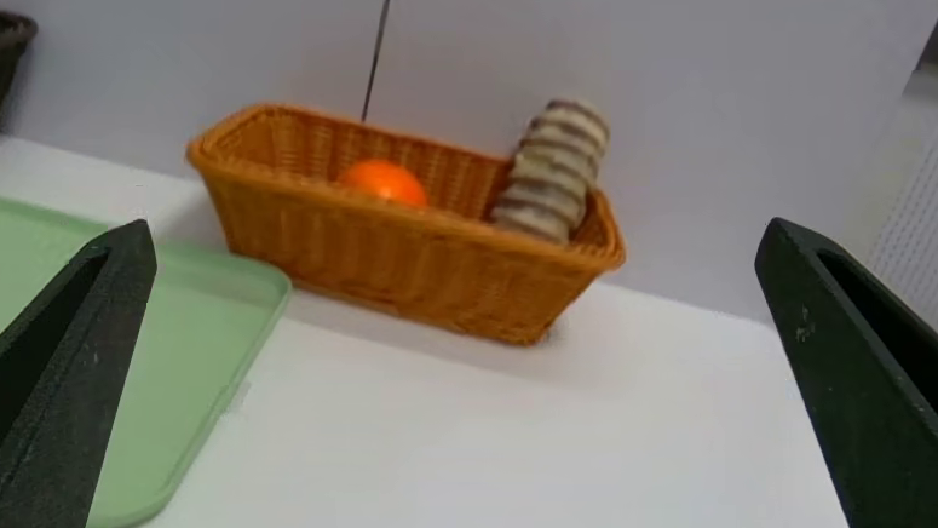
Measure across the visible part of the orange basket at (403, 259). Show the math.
Real size ≈ 25.5 cm
Edges: (198, 171), (596, 276)
Apparent size = √((596 - 198)² + (276 - 171)²) = 412 px
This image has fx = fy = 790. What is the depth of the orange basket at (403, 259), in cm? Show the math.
Distance from the camera = focal length × real size / apparent size = 790 × 25.5 / 412 = 48.9 cm
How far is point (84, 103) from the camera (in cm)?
69.0
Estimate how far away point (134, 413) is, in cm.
38.3
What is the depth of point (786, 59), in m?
0.60
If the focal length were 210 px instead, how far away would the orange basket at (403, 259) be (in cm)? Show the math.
Distance from the camera = focal length × real size / apparent size = 210 × 25.5 / 412 = 13.0 cm
